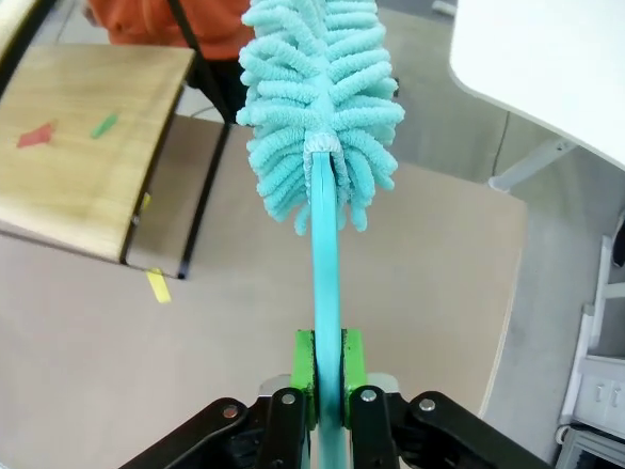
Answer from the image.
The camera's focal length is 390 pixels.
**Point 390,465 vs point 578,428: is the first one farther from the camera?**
No

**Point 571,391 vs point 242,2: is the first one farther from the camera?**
Yes

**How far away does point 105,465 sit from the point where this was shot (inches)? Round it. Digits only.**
16

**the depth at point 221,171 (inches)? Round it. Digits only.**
19

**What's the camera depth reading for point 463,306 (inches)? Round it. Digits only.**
17

